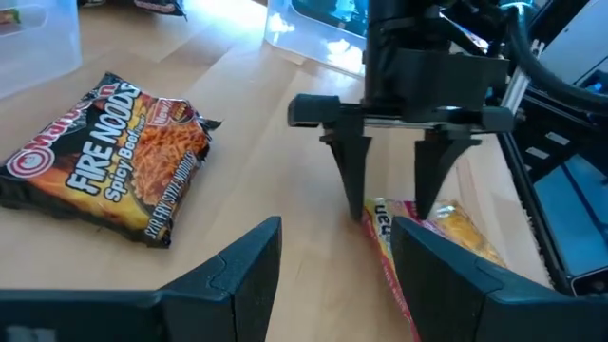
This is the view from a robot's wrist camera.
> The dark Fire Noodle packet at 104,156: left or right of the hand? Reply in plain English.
To bring the tool in line with the dark Fire Noodle packet at 104,156, nudge it left.
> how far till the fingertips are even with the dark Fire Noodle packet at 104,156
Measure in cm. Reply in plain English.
Only counting the approach direction, the dark Fire Noodle packet at 104,156 is forward of the fingertip plane by 10.0 centimetres.
